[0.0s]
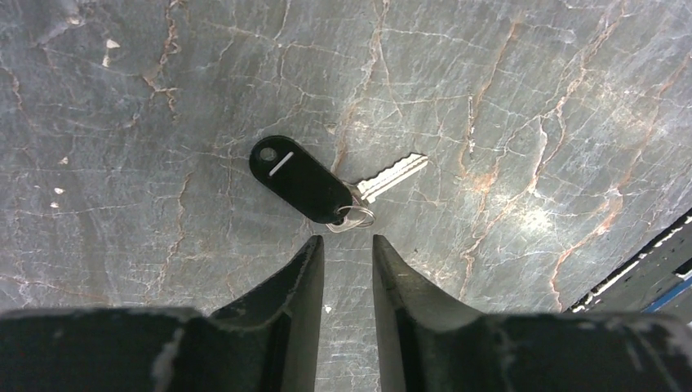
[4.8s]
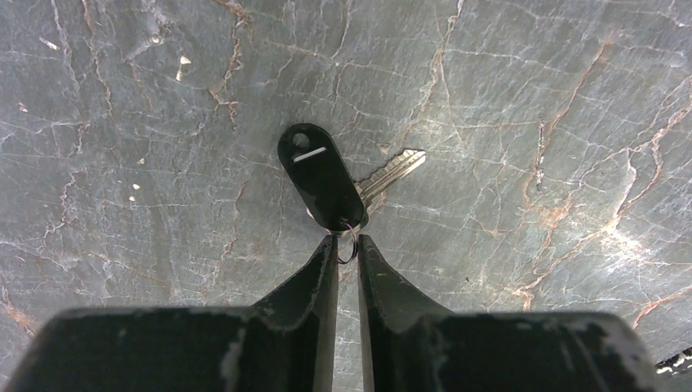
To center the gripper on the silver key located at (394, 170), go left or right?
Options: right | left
right
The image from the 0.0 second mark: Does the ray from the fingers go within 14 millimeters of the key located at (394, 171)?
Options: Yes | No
No
